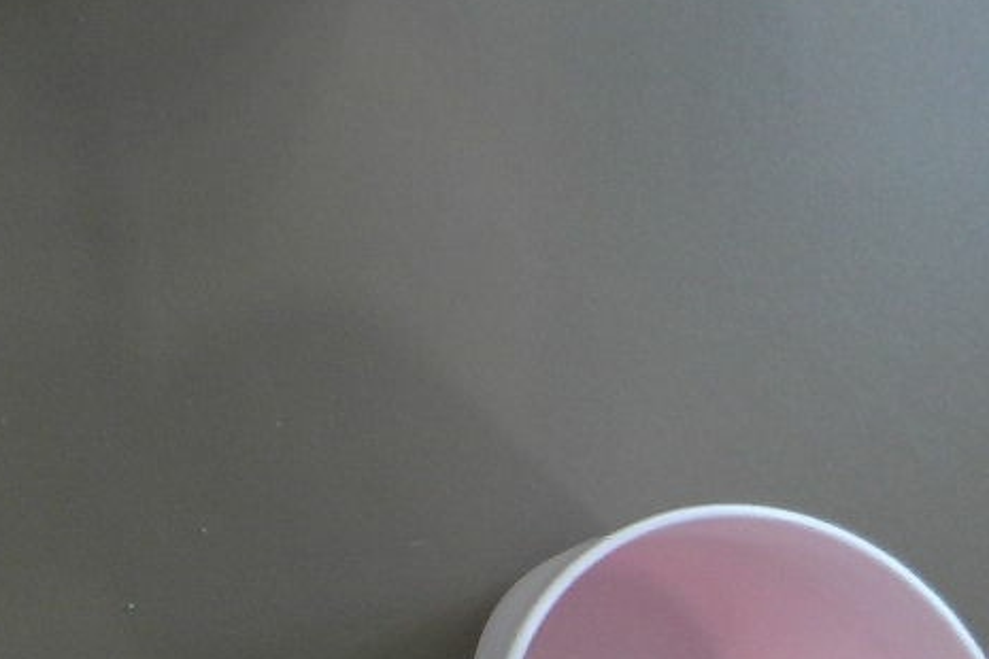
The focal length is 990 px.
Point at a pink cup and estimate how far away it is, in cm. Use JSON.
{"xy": [702, 611], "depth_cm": 21.0}
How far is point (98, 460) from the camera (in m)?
0.199
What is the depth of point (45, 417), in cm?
19.8
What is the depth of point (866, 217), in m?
0.245
